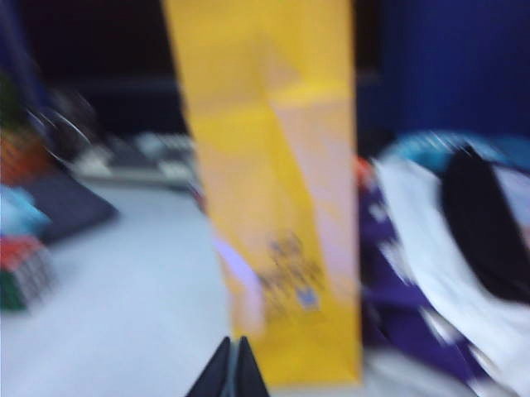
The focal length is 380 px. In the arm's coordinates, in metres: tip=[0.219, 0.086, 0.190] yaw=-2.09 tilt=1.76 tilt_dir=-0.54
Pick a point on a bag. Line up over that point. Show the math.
Bag: at (266, 68)
Going straight down, the gripper lands: below the picture
Error right in the picture ≈ 0.009 m
Error up in the picture ≈ 0.141 m
Picture right, in the arm's axes = (cos(yaw), sin(yaw)) = (cos(-2.09), sin(-2.09)) = (-0.496, -0.868)
Picture up, in the arm's axes = (-sin(yaw), cos(yaw)) = (0.868, -0.496)
Move = error right × picture right + error up × picture up = 0.009 × (-0.496, -0.868) + 0.141 × (0.868, -0.496) = (0.118, -0.078) m
New position = tip + move = (0.219, 0.086) + (0.118, -0.078) = (0.337, 0.008) m
Distance to move = √(0.118² + (-0.078)²) = 0.141 m
Lined up before moving (within 0.02 m)? 0.141 ≥ 0.02, so no
